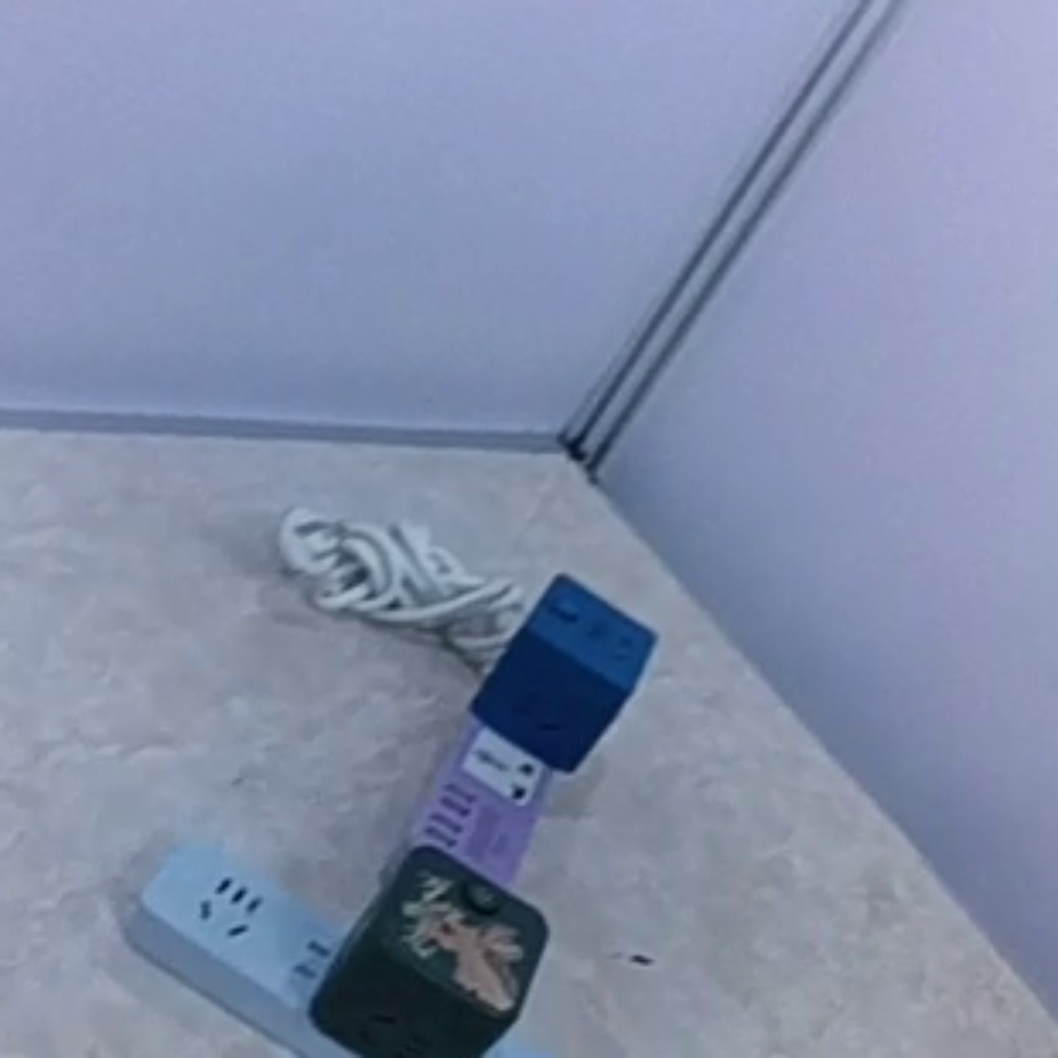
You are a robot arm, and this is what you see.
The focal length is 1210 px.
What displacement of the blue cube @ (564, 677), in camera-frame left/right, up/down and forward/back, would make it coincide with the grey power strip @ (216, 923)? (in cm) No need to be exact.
Left 12 centimeters; down 7 centimeters; back 14 centimeters
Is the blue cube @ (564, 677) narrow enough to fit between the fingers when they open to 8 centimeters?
Yes
